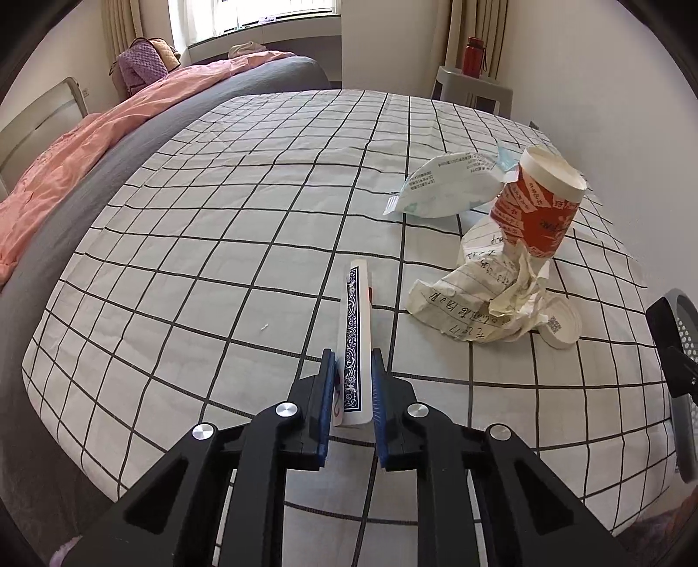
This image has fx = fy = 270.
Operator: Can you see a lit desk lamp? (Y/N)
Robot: N
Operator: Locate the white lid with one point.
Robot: 563,325
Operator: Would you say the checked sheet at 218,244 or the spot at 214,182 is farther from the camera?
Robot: the spot at 214,182
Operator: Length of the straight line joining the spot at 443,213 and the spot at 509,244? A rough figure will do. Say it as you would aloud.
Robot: sixty-four millimetres
